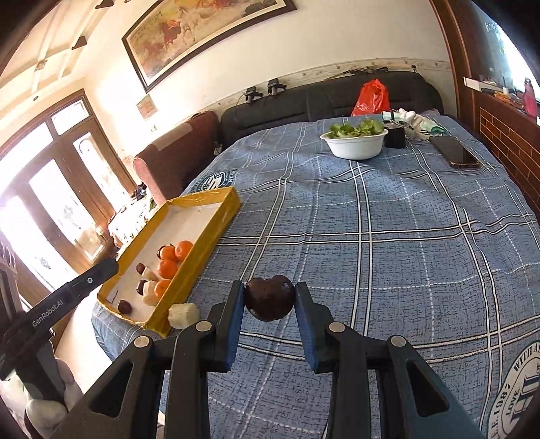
The estimated depth of the yellow-rimmed tray located at (209, 233) from the camera is 33.9cm.
Of the two, the dark plum located at (269, 298) and the blue plaid cloth located at (371, 220), the one nearest the camera is the dark plum.
The 3D distance between point (216, 168) and the yellow-rimmed tray located at (209, 233) comes to 38.3cm.
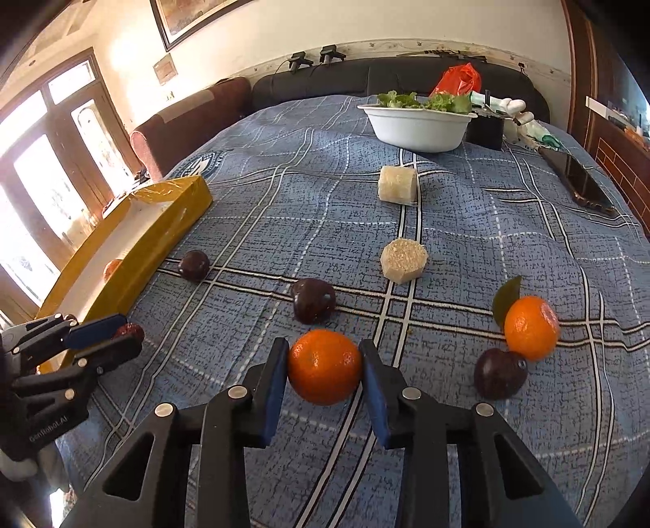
The estimated depth of point (160, 307) from the camera is 19.3cm.
Of the two, the leafed orange located at (531, 327) and the black box located at (485, 130), the one nearest the camera is the leafed orange.
The 3D distance between point (207, 323) and point (406, 242) comes to 15.4cm.
